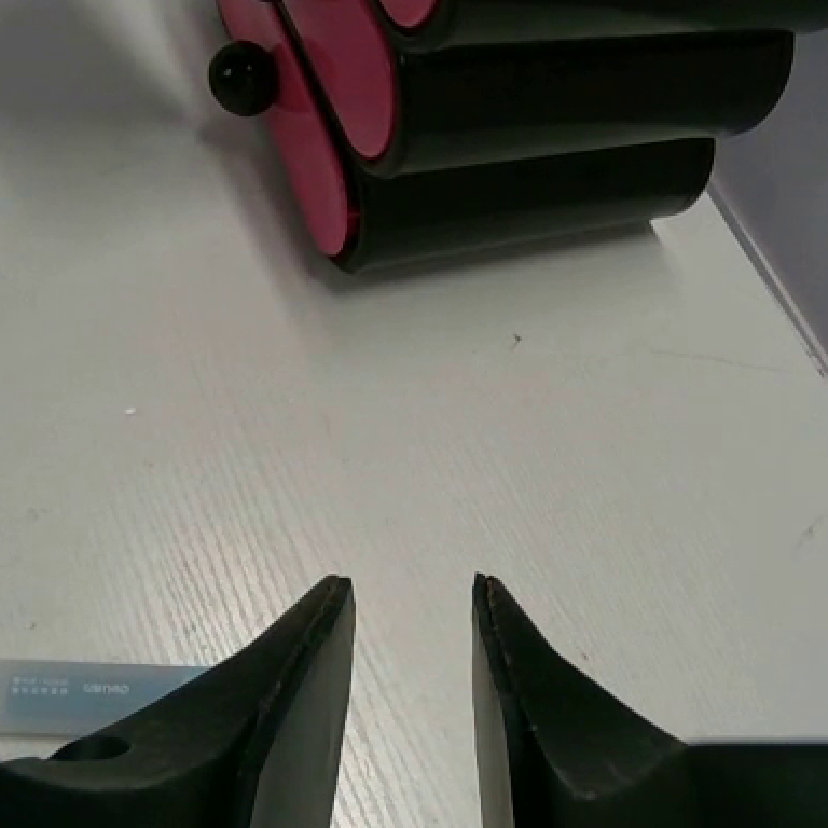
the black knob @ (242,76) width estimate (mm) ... 28
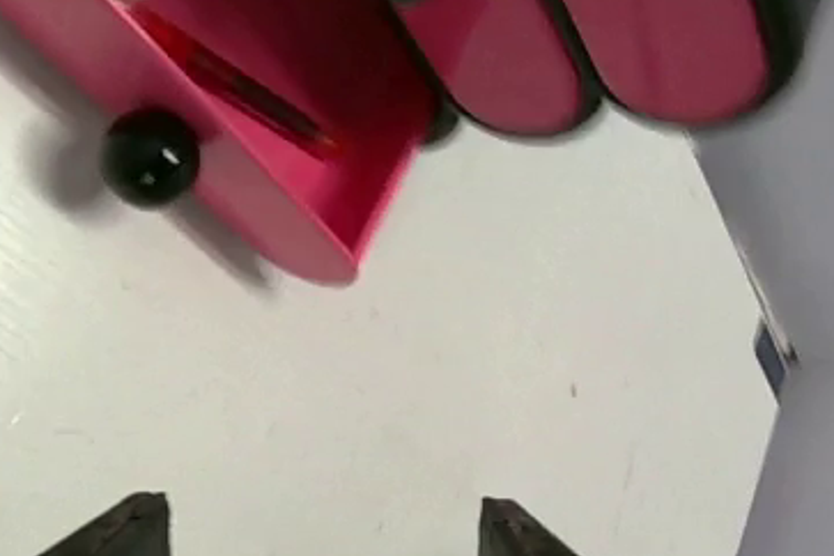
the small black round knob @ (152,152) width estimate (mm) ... 29
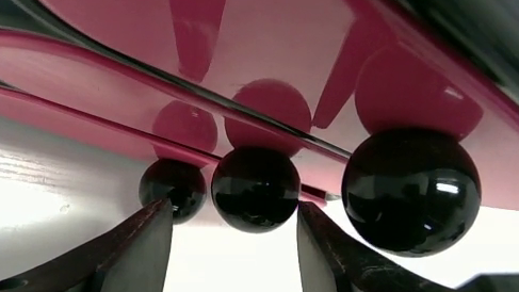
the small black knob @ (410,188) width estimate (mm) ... 29
